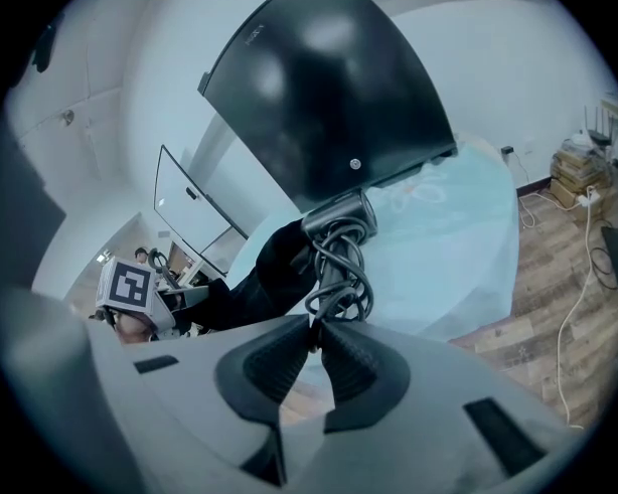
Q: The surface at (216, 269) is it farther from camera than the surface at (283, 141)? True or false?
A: True
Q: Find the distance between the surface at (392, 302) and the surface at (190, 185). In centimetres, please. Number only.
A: 141.8
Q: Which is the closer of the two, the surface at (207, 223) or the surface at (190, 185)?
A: surface at (190, 185)
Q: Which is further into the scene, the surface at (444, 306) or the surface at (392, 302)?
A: surface at (392, 302)
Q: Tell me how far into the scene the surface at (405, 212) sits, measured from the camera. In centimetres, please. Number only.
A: 20.8
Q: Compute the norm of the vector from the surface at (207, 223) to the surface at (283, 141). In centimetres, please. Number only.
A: 131.5
